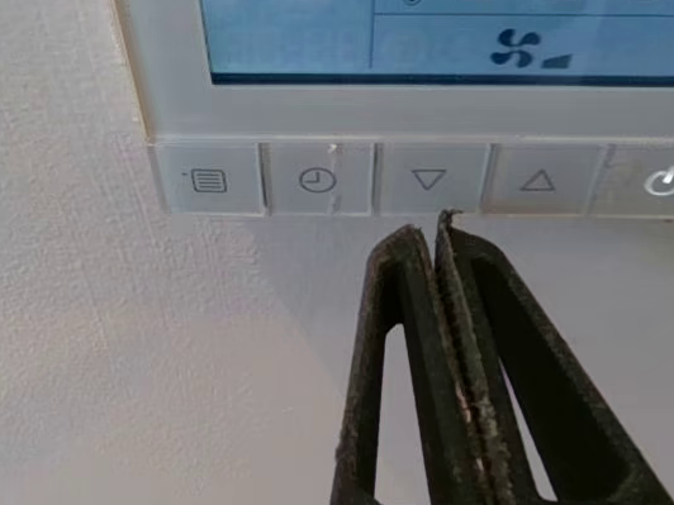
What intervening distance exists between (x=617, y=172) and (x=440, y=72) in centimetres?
3.1

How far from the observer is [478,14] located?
0.10 meters

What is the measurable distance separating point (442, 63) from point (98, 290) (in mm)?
96

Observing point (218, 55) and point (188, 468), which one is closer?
point (218, 55)

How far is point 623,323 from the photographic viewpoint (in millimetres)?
186

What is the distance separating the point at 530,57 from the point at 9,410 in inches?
6.39

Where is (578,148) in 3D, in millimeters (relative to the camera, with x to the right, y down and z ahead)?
(33, -14, 115)

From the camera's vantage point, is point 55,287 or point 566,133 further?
point 55,287

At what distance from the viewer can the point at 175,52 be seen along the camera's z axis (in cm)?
10.6

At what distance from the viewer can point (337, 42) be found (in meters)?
0.10

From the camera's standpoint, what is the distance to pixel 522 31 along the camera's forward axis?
0.340 ft

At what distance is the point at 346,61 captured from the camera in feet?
0.35

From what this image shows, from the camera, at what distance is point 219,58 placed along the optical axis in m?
0.11

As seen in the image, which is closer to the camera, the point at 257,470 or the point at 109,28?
the point at 109,28

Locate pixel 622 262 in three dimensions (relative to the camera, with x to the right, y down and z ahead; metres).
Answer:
(0.060, 0.002, 0.172)

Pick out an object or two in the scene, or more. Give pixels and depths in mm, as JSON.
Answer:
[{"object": "down-arrow button", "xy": [431, 180], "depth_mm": 119}]

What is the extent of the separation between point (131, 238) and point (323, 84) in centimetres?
6.5

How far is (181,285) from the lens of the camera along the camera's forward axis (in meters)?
0.17
